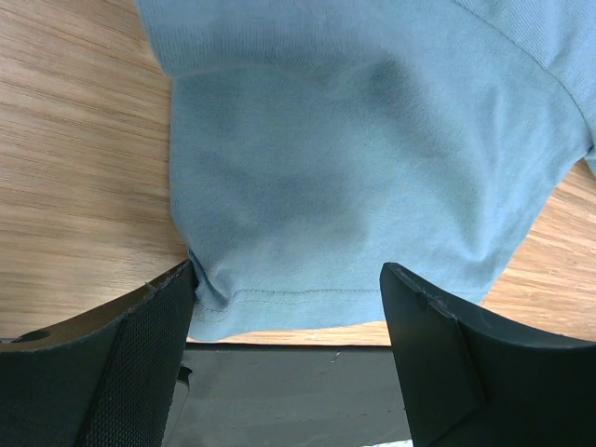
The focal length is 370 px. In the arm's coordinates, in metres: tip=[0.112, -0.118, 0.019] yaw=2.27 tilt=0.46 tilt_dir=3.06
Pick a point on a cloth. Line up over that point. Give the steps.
Cloth: pixel (352, 135)
Spot straight below the gripper: (283, 257)
Gap right in the image ~ 0.029 m
Gap up in the image ~ 0.050 m
Image right, in the arm's axes = (cos(yaw), sin(yaw)) = (cos(2.27), sin(2.27)) = (-0.644, 0.765)
Image up, in the arm's axes = (-sin(yaw), cos(yaw)) = (-0.765, -0.644)
Move = gap right * image right + gap up * image up = 0.029 * (-0.644, 0.765) + 0.050 * (-0.765, -0.644) = (-0.057, -0.010) m
Goal = tip + move = (0.112, -0.118) + (-0.057, -0.010) = (0.055, -0.128) m
Distance to move = sqrt((-0.057)**2 + (-0.010)**2) = 0.058 m
Lined up before the move (within 0.02 m)? 0.058 >= 0.02, so no
